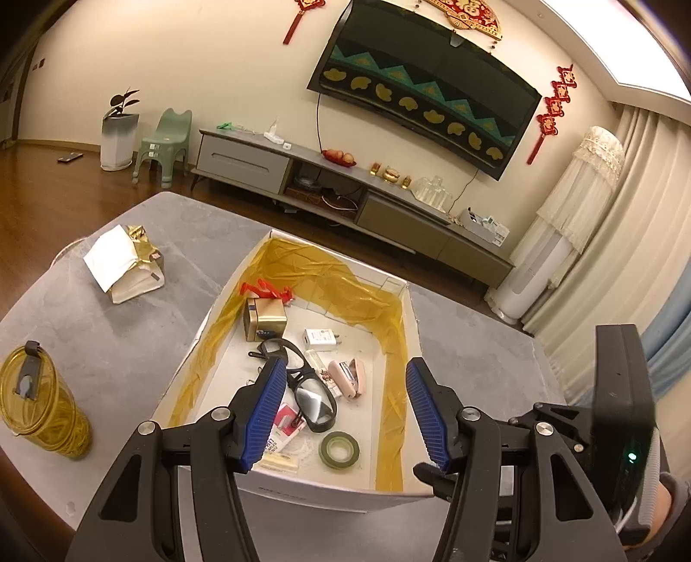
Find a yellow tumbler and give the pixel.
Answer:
[41,415]

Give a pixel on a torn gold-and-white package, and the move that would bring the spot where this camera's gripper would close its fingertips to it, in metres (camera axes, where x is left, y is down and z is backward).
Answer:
[125, 264], offset (0.308, -0.075, -0.147)

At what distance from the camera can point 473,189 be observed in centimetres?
169.8

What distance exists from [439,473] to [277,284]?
0.354m

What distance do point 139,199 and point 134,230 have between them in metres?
1.381

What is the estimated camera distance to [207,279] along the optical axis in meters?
0.407

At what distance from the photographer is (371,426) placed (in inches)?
12.74

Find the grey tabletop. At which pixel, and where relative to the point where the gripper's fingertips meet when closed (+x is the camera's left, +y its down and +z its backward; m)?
(130,346), offset (0.281, 0.035, -0.127)

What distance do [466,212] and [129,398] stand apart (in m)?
2.068

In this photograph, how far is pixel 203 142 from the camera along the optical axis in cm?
127.3

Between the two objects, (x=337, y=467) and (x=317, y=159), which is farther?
(x=317, y=159)

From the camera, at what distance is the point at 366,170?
5.531 ft

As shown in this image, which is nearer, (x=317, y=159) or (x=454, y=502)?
(x=454, y=502)

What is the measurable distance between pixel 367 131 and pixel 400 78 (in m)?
0.442

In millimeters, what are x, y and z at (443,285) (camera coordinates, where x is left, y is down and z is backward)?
(-704, -56, -1808)

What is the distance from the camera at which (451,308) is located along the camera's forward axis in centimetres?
65.9

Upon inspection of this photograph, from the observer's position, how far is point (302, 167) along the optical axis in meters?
1.697

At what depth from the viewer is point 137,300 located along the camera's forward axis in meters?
0.311

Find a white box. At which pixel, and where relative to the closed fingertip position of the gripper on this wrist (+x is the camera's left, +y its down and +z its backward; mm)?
[328, 493], offset (12, 113, -25)

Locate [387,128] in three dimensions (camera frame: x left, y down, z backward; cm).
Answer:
(-28.0, -108.6, -149.7)

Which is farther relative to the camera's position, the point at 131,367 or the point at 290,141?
the point at 290,141
